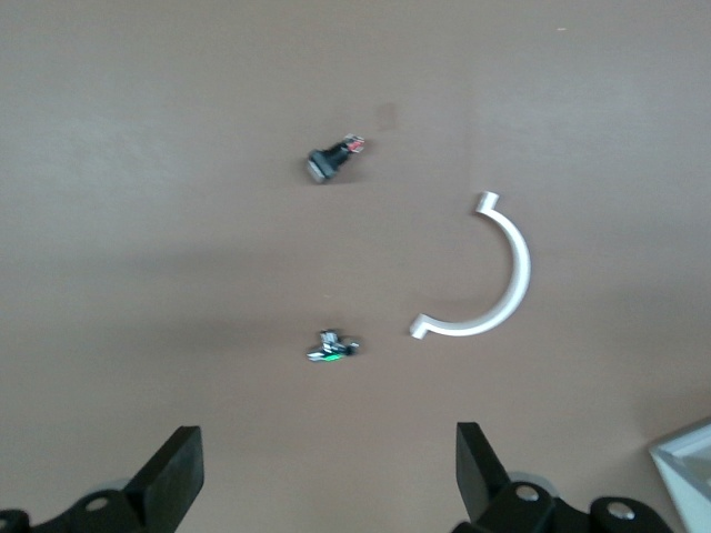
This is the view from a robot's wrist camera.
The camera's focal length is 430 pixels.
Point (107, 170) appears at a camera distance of 51.3 centimeters.
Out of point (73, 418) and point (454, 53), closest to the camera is point (454, 53).
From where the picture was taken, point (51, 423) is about 58.1 centimeters away.
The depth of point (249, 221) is 52.3 centimeters.
